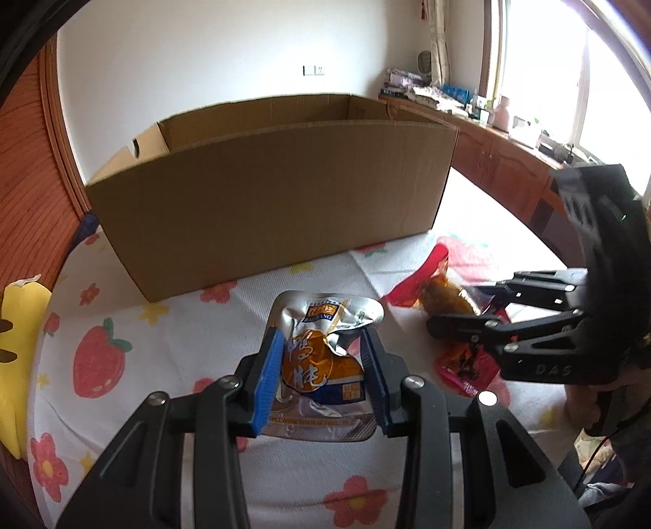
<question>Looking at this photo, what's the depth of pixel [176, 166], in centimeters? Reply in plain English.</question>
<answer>From where the picture was taken, pixel [176, 166] is about 11.9 cm away.</answer>
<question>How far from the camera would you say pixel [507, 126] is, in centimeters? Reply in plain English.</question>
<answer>In camera coordinates, pixel [507, 126] has a depth of 104.2 cm.</answer>
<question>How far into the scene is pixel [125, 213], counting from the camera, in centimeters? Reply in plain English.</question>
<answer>The depth of pixel [125, 213] is 12.1 cm.</answer>
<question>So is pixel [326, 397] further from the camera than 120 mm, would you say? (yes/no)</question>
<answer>no</answer>
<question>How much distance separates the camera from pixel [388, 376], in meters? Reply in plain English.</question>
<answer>Pixel [388, 376] has a depth from the camera of 0.080 m.</answer>
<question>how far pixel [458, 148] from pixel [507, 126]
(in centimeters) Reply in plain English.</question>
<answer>The direct distance between pixel [458, 148] and pixel [507, 126] works out to 39.0 cm.</answer>
